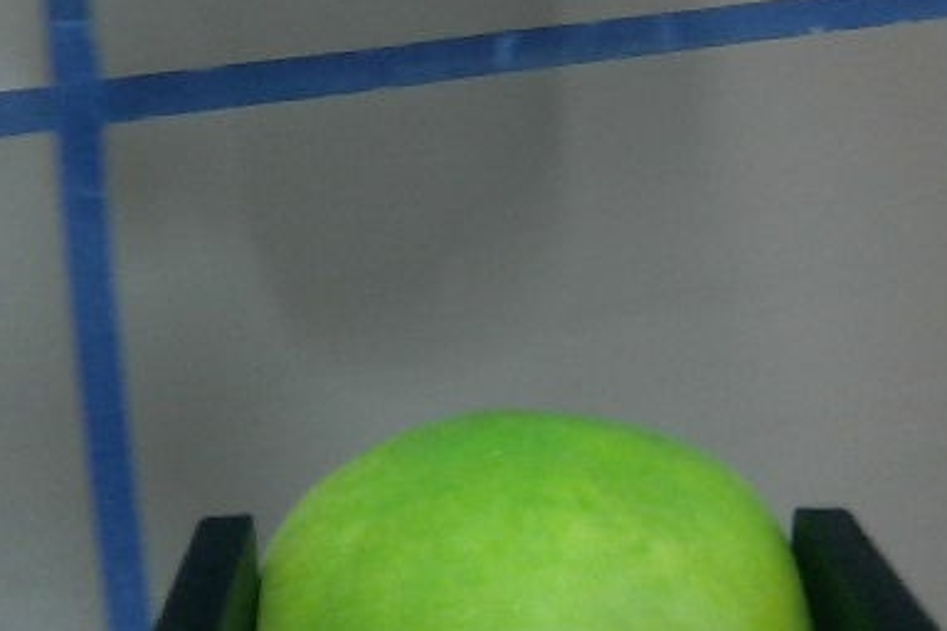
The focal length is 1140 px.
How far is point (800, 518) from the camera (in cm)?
15.0
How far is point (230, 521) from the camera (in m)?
0.150
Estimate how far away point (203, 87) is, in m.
0.262
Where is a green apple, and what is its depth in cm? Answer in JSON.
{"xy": [509, 575], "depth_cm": 13.5}
